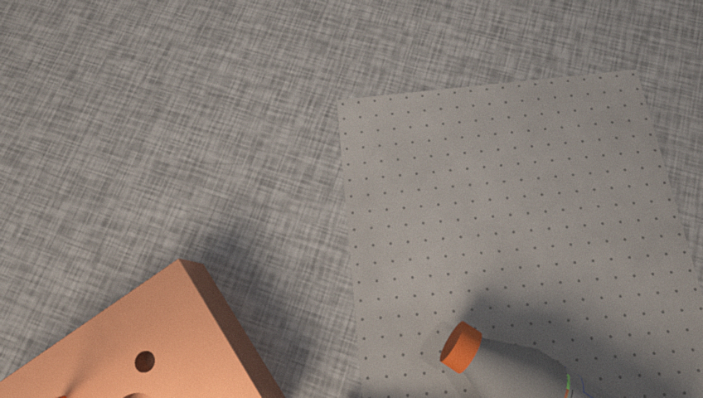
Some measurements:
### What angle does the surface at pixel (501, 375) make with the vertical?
68°

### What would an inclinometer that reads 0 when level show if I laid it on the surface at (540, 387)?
12°

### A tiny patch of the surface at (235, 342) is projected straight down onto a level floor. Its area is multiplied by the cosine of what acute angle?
90°

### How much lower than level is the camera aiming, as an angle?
76°

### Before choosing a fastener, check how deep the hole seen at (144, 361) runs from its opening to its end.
1.3 cm

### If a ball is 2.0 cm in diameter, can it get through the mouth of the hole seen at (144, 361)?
nope

